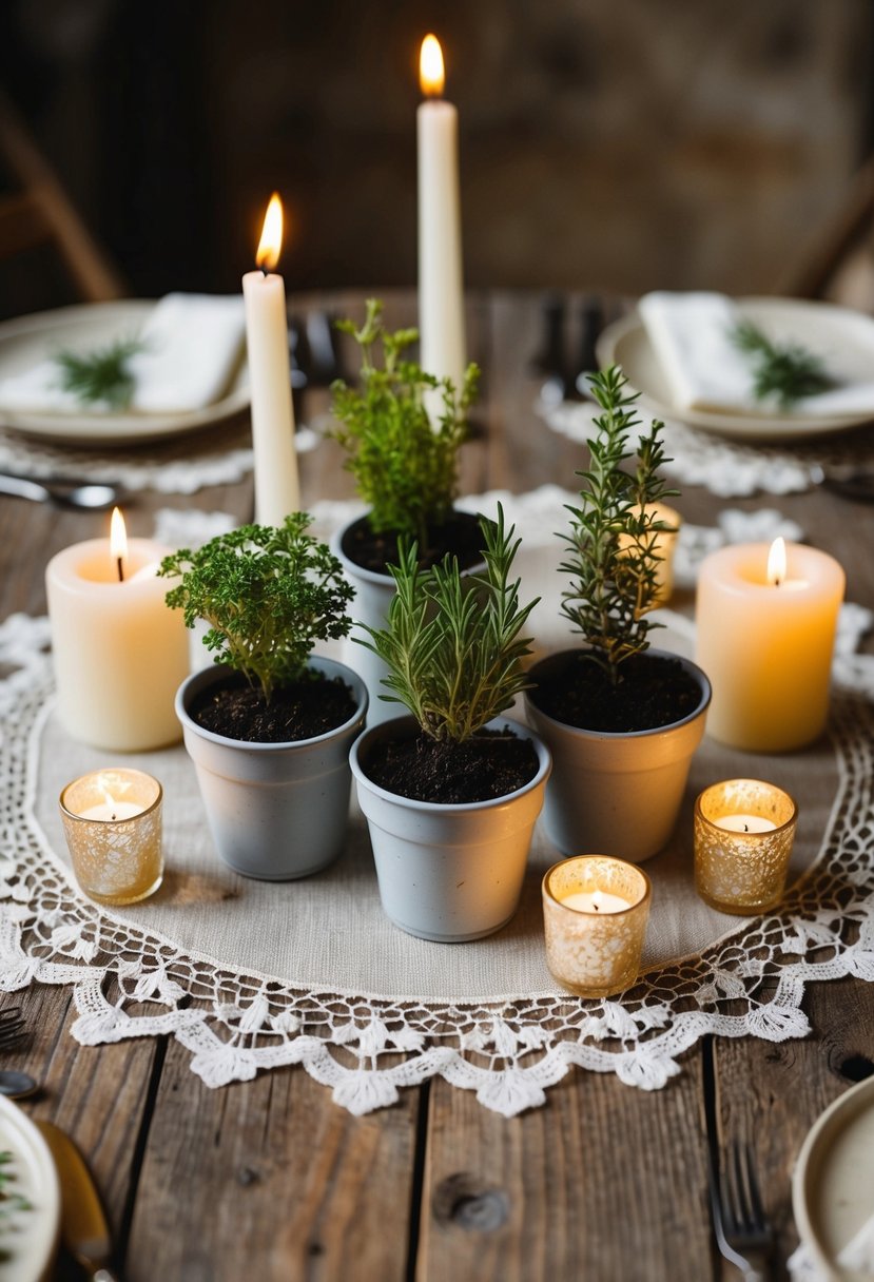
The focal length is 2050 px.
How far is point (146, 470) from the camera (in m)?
1.399
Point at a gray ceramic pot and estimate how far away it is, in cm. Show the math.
Location: (273, 787)
Edges: (225, 668), (298, 876)
Apparent size = sqrt((298 - 225)**2 + (876 - 668)**2) = 220 px
Physical size ~ 10.4 cm
Distance = focal length * physical size / apparent size = 2050 * 10.4 / 220 = 96.9 cm
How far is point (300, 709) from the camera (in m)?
0.973
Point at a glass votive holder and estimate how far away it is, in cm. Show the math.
Location: (114, 834)
Edges: (107, 770), (123, 902)
Apparent size = sqrt((123 - 107)**2 + (902 - 770)**2) = 133 px
Physical size ~ 6.3 cm
Distance = focal length * physical size / apparent size = 2050 * 6.3 / 133 = 97.1 cm
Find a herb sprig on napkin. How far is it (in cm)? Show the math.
Location: (780, 367)
Edges: (732, 331), (822, 391)
Apparent size = sqrt((822 - 732)**2 + (391 - 331)**2) = 108 px
Physical size ~ 7.5 cm
Distance = focal length * physical size / apparent size = 2050 * 7.5 / 108 = 142.4 cm
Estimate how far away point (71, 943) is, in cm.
94.9
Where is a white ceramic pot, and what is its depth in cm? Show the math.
Location: (447, 848)
Edges: (373, 727), (499, 930)
Apparent size = sqrt((499 - 373)**2 + (930 - 727)**2) = 239 px
Physical size ~ 10.8 cm
Distance = focal length * physical size / apparent size = 2050 * 10.8 / 239 = 92.6 cm
